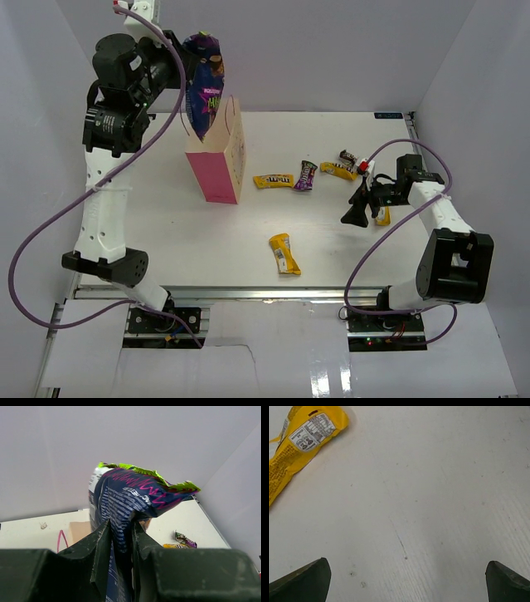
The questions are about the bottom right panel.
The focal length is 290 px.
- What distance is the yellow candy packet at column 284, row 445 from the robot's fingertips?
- The yellow candy packet at column 284, row 445 is 203 mm away.
